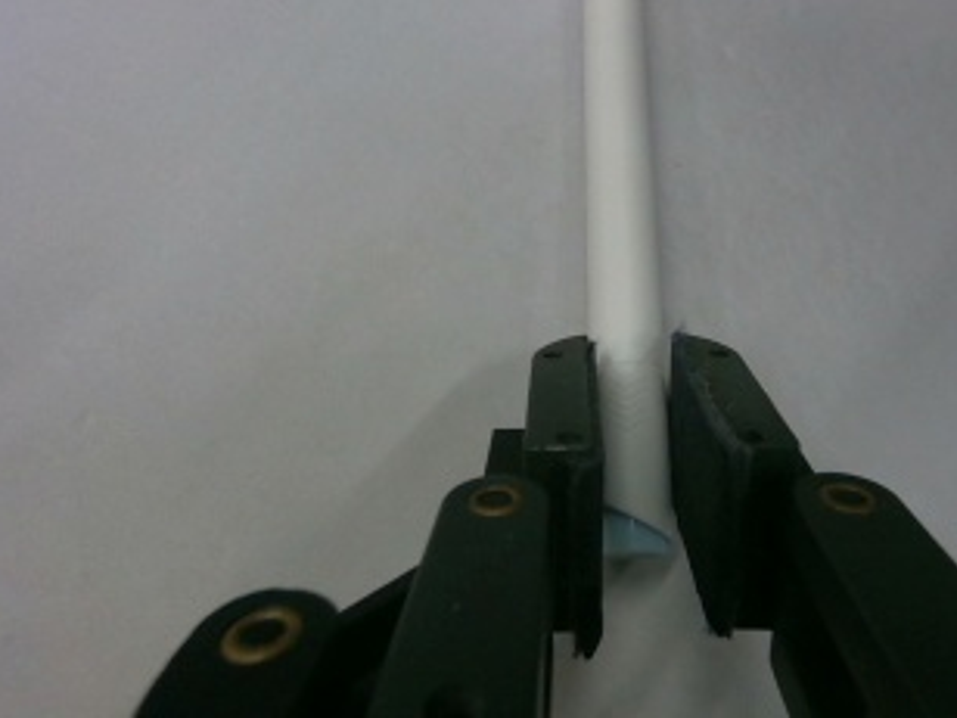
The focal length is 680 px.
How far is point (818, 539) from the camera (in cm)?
6.2
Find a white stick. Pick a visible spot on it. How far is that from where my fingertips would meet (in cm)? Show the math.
Where the fingertips would meet: at (636, 383), depth: about 11.2 cm
White stick: at (626, 334), depth: about 9.4 cm
Forward = object depth - fingertip depth = 9.4 - 11.2 = -1.8 cm
Right of the fingertips: about -0.3 cm
Down from the fingertips: about -0.8 cm
Total distance = sqrt(forward^2 + right^2 + down^2) = sqrt((-1.8)^2 + (-0.3)^2 + (-0.8)^2) = 2.0 cm
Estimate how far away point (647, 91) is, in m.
0.142
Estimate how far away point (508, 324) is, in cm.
12.4
